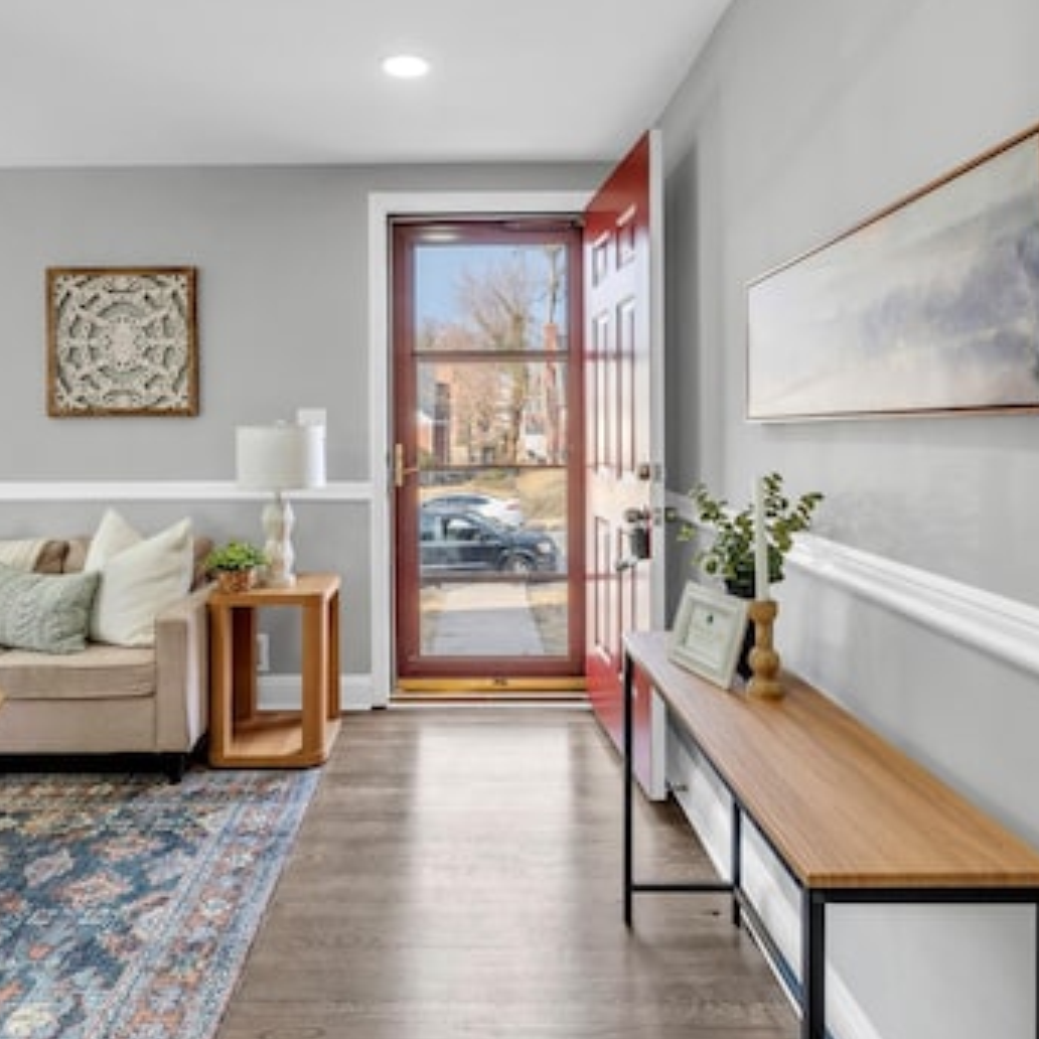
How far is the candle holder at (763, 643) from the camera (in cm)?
174.1
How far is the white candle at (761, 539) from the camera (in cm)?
176.9
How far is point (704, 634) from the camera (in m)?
1.88
